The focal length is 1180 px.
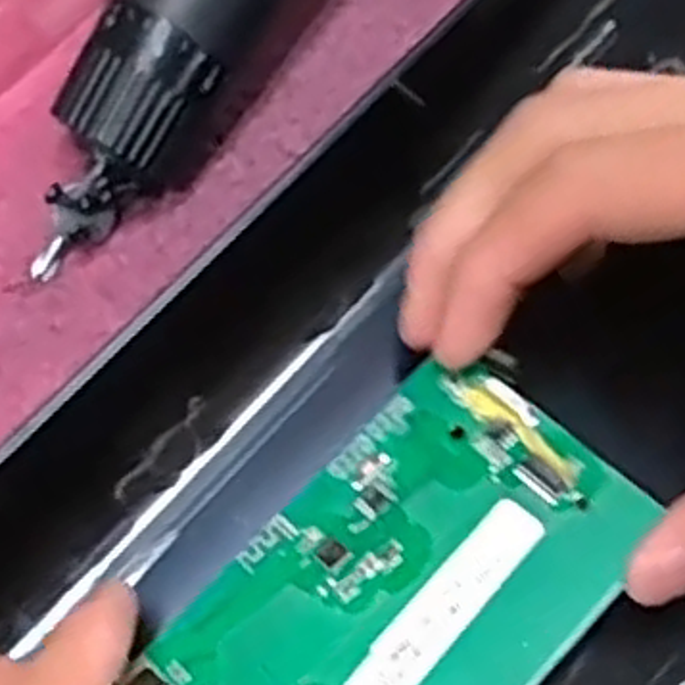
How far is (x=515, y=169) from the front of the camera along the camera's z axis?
0.231 meters

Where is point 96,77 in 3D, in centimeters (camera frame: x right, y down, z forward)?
(-5.4, -5.8, 26.8)

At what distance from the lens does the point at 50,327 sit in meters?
0.274

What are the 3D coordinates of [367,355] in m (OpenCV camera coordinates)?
(0.006, 0.003, 0.266)

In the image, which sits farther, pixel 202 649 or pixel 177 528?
pixel 177 528

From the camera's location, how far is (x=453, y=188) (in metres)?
0.240

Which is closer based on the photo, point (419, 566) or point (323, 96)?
point (419, 566)

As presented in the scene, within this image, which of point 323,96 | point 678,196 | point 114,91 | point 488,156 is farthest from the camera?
point 323,96

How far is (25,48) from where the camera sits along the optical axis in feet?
0.983

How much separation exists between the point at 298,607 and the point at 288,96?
0.132 meters

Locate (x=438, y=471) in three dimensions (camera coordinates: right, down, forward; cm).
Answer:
(1.9, 2.6, 23.4)

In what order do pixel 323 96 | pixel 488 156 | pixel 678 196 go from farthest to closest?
pixel 323 96 → pixel 488 156 → pixel 678 196

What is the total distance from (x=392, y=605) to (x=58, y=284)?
0.113 meters

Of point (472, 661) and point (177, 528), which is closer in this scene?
point (472, 661)

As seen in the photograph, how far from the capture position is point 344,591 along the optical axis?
226 mm

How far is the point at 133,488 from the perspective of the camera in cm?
25.3

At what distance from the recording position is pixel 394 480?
0.235 meters

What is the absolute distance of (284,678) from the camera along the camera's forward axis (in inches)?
8.68

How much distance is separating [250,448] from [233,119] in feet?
0.282

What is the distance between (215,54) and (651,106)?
99 mm

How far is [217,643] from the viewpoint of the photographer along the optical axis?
227 mm

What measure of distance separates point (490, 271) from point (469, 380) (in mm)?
27

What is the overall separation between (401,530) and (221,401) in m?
0.056
